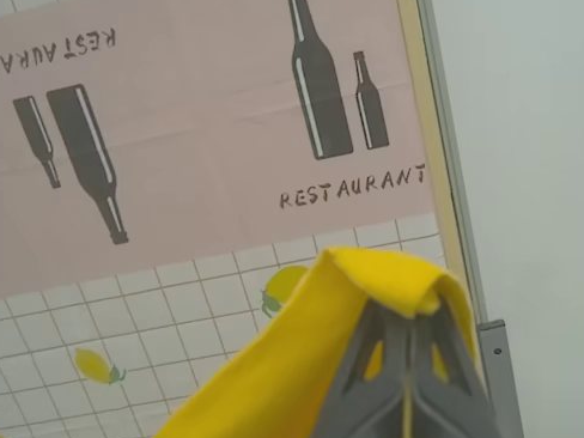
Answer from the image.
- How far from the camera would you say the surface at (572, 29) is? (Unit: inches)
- Approximately 29.4 inches.
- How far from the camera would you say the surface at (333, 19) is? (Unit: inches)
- Approximately 24.9 inches.
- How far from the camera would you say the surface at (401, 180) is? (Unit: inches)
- Approximately 26.2 inches.
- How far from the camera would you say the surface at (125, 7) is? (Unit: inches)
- Approximately 26.2 inches.
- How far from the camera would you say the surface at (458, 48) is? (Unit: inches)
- Approximately 30.5 inches.
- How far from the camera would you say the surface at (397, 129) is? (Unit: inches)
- Approximately 25.6 inches.
